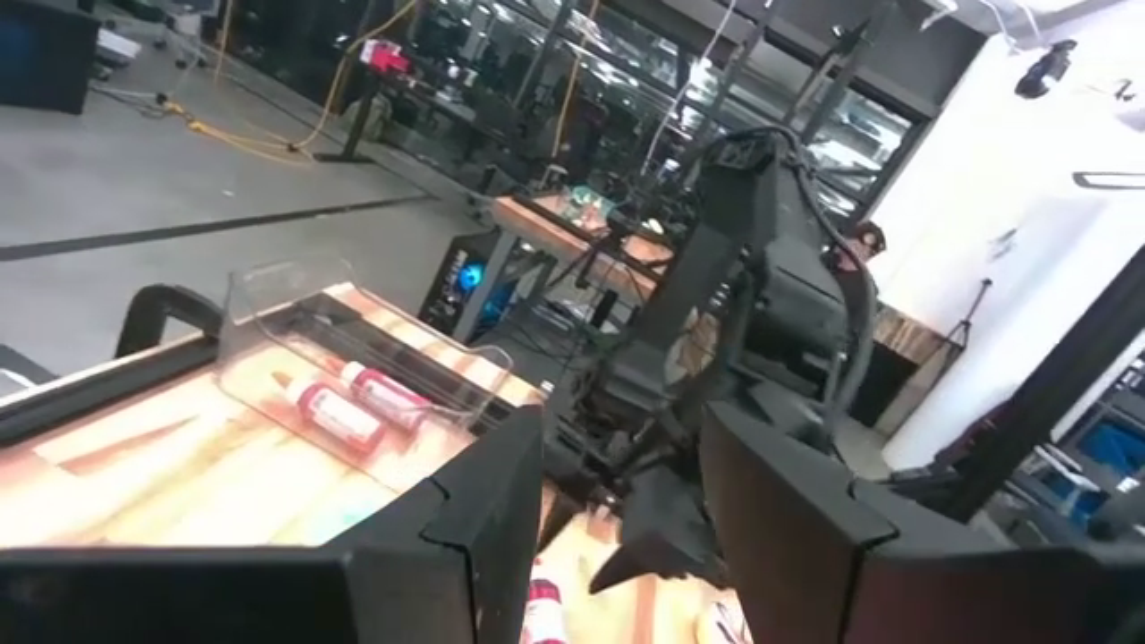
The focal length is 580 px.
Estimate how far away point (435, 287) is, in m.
2.534
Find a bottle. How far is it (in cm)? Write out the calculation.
Pixel: (328, 410)
Opposite edges: (273, 373), (377, 443)
Size in the image = √((377 - 273)² + (443 - 373)²) = 125 px
Real size ≈ 11.4 cm
Depth = focal length · real size / size in the image = 580 · 11.4 / 125 = 52.9 cm
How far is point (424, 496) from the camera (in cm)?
6.8
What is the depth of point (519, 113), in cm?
447.1
